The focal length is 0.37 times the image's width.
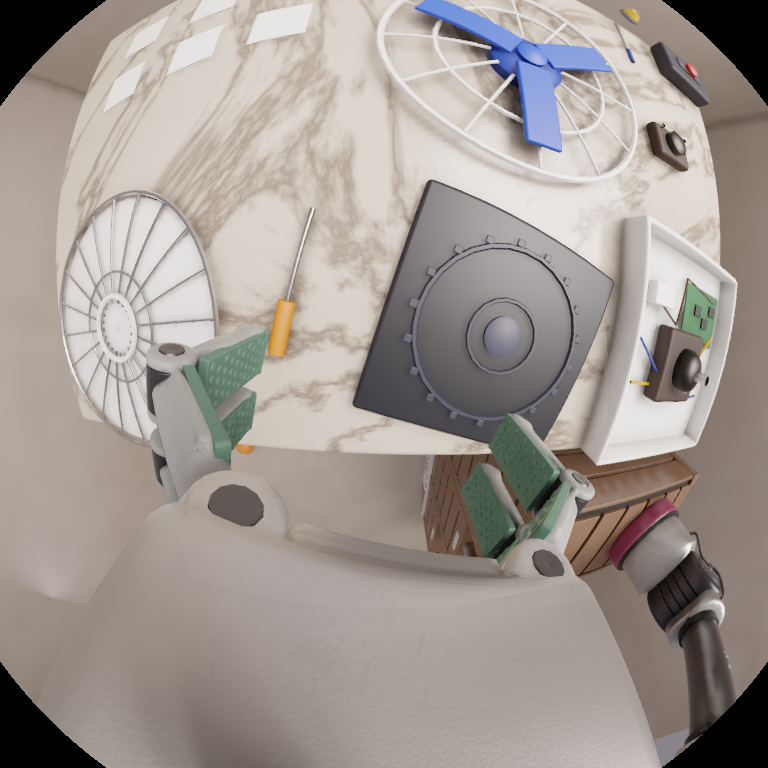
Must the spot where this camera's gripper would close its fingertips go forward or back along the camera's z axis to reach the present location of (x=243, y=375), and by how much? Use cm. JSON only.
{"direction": "back", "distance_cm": 2.8}

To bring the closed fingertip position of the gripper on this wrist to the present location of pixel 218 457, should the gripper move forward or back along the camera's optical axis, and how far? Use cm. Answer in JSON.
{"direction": "back", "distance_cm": 8.2}

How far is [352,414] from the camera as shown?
369 mm

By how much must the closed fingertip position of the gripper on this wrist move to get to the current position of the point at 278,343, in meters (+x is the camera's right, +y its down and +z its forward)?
(-0.118, -0.064, 0.184)

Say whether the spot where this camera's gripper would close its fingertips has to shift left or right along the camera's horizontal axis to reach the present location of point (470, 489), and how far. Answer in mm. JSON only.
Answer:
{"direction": "right", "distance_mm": 47}

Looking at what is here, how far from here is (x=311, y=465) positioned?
4.341 ft

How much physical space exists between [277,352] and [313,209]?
0.17 metres

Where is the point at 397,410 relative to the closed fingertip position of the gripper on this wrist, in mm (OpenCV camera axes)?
(20, 16, 225)

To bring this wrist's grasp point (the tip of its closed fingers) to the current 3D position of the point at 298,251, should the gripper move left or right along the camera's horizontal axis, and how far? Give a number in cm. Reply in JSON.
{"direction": "left", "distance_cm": 9.1}

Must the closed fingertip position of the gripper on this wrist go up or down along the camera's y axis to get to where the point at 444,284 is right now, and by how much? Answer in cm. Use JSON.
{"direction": "up", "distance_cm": 12.7}

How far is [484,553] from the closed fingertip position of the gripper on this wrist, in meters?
0.08

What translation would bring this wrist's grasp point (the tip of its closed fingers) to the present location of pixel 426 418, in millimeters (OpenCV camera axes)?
(57, 26, 230)

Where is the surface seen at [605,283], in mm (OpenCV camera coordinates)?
(301, -136, 289)

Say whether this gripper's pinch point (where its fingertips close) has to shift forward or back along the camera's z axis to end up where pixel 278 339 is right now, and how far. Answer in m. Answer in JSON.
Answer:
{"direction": "forward", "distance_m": 0.182}

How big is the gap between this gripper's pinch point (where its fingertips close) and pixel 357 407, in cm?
22.6

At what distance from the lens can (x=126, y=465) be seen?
38.85 inches

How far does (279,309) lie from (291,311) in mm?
14

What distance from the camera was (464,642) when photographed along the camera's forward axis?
0.92 inches

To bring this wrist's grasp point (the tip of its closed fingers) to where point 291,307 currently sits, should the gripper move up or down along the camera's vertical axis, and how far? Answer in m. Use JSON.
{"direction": "up", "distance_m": 0.103}
